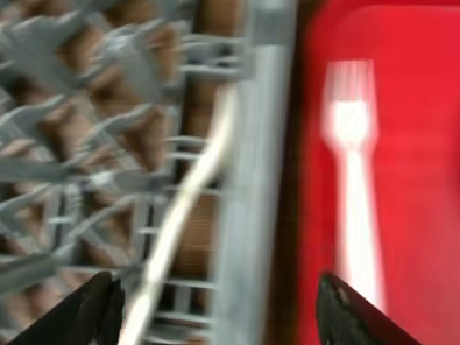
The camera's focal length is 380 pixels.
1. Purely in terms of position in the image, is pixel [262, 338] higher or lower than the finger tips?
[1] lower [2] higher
1
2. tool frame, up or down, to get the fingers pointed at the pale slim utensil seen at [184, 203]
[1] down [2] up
1
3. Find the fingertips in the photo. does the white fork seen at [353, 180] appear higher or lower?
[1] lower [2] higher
2
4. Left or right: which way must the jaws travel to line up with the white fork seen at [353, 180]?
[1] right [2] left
1
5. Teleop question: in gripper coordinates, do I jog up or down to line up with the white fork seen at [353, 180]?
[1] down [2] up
1
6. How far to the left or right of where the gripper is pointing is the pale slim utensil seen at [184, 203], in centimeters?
Left by 1.9 centimeters
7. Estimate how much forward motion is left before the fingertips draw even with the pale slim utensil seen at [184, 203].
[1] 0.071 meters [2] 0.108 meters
2
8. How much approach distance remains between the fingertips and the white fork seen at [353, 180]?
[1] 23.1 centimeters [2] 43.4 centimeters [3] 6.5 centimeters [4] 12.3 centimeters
4
